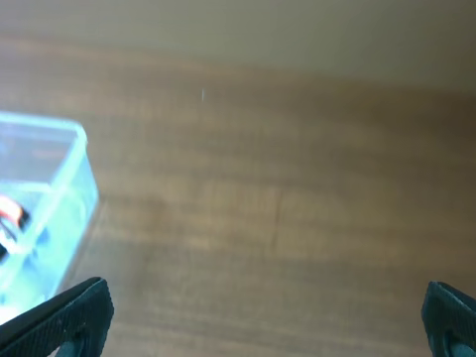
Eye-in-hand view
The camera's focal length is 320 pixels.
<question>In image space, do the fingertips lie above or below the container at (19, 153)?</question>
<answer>below</answer>
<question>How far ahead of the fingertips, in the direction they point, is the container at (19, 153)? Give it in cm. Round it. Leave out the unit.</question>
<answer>25</answer>
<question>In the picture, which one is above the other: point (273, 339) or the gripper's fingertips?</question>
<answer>the gripper's fingertips</answer>
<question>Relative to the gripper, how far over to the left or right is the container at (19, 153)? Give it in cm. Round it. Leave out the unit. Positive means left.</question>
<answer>27</answer>
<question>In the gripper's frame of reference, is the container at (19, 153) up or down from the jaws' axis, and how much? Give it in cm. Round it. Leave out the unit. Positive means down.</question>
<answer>5</answer>
